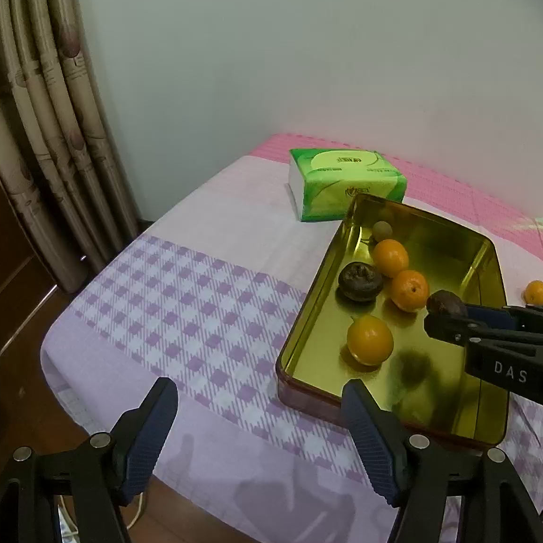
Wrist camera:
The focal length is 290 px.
The camera's distance to the dark round fruit located at <360, 281> comes out to 10 inches.
Seen from the camera, the lilac-checked cloth located at <180, 311> lies at a depth of 11 inches.
